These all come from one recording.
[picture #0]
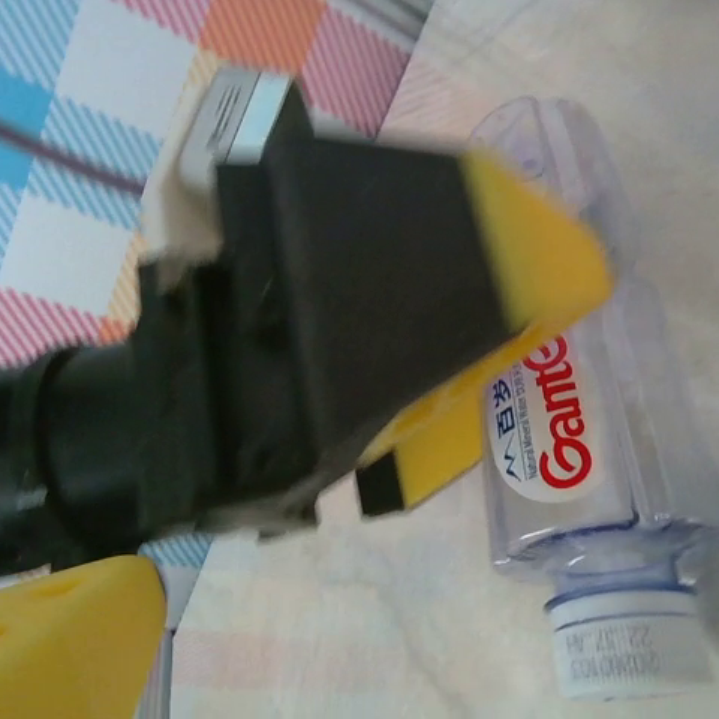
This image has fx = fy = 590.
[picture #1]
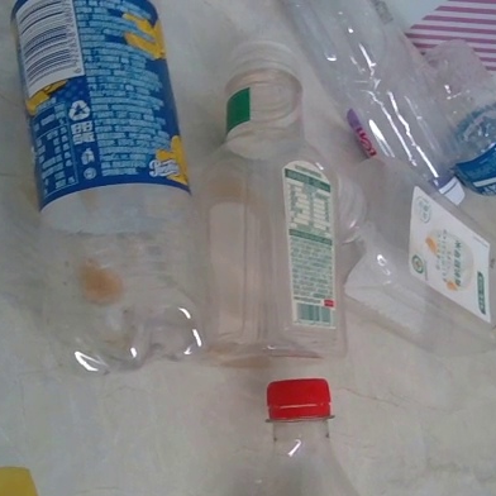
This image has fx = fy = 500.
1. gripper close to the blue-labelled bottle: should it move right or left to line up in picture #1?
Left.
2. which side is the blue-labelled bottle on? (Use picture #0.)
Right.
